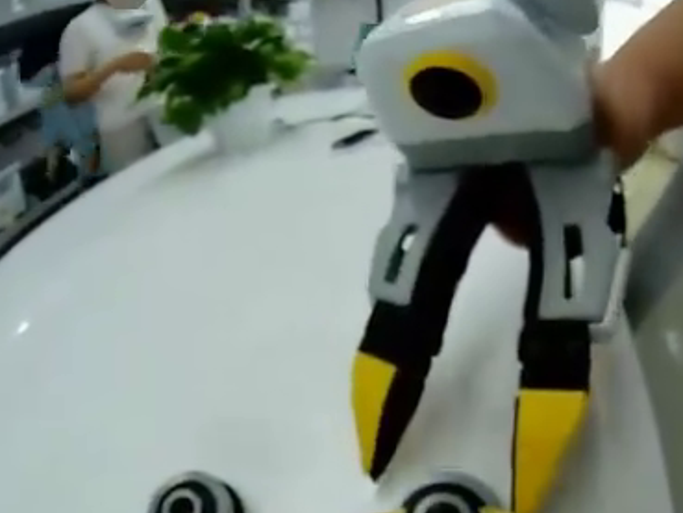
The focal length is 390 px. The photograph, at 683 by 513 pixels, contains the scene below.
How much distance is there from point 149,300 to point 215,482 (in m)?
0.220

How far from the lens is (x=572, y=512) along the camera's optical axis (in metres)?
0.106

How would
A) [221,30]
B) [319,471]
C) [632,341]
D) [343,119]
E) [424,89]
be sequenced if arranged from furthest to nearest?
[343,119]
[221,30]
[632,341]
[319,471]
[424,89]

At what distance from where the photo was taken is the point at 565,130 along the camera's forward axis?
0.351 ft

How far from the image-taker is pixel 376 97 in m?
0.126

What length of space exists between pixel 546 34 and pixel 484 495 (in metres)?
0.152

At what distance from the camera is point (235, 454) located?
0.165 m

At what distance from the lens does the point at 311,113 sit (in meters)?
1.063

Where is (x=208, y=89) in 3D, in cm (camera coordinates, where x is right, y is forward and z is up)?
(-27.0, 69.1, 32.6)

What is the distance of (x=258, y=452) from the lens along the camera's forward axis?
16.4 centimetres

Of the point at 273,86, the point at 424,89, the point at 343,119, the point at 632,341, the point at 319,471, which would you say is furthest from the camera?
the point at 343,119

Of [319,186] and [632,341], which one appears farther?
[319,186]

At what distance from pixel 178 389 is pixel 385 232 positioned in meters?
0.152

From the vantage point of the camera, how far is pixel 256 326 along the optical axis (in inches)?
9.83

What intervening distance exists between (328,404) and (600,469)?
0.130 m

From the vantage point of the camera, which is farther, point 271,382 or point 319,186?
point 319,186

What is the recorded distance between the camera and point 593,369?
0.165m

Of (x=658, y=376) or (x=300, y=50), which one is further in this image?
(x=300, y=50)

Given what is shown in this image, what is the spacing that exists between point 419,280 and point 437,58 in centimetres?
8.3

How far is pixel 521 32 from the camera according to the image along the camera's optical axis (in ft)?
0.291

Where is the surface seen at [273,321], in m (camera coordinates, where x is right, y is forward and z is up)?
(-0.045, 0.251, -0.040)

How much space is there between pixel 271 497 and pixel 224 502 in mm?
23

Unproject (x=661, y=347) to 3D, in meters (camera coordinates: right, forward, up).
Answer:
(0.195, 0.179, -0.049)
